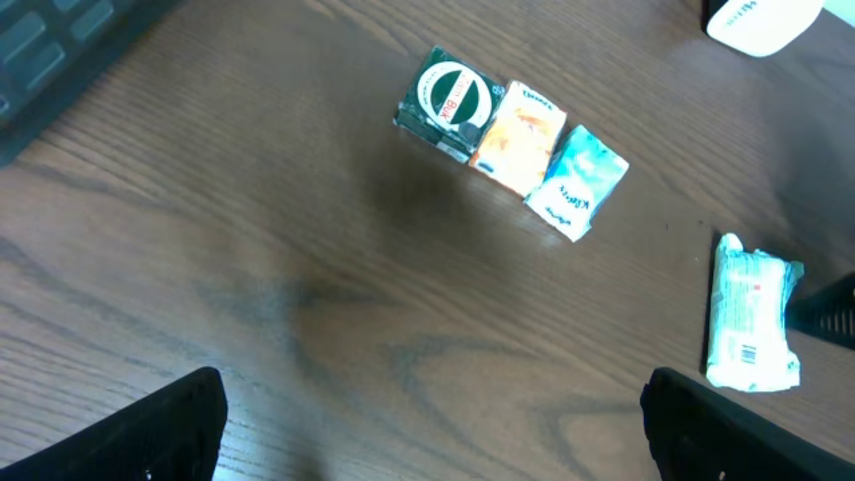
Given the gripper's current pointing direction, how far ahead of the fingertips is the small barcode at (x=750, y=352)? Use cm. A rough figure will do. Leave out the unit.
20
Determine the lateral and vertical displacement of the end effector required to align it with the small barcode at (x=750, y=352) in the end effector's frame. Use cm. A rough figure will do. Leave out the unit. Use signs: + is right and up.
[26, -16]
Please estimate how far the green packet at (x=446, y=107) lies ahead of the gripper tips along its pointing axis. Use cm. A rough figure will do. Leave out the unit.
24
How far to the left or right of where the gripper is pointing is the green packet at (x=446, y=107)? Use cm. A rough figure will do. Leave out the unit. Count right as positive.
1
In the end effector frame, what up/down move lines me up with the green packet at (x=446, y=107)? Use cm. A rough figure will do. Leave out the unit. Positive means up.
2
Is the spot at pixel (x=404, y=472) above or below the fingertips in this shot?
below
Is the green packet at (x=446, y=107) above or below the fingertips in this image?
above
